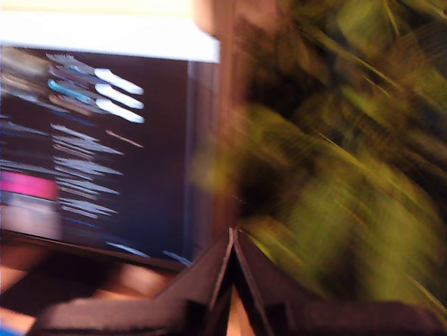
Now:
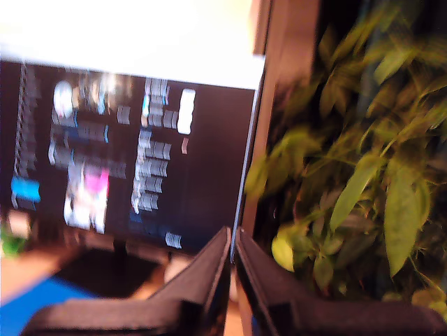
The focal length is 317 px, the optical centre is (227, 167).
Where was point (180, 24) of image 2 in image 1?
out of view
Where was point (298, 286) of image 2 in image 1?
on the gripper
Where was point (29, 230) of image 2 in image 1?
out of view
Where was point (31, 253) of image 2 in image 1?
out of view
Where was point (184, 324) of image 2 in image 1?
on the gripper
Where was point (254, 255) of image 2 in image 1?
on the gripper
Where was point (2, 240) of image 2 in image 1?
out of view
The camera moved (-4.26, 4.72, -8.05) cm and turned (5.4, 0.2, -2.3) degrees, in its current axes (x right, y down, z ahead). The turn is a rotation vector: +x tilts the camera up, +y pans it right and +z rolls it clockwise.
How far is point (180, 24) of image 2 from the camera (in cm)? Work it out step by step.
Match in image 1: out of view, so can't triangulate
Depth ≈ 59.6 cm
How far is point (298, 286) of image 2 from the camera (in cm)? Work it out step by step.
Match in image 1: it moves with the camera, so can't triangulate
Depth ≈ 8.5 cm
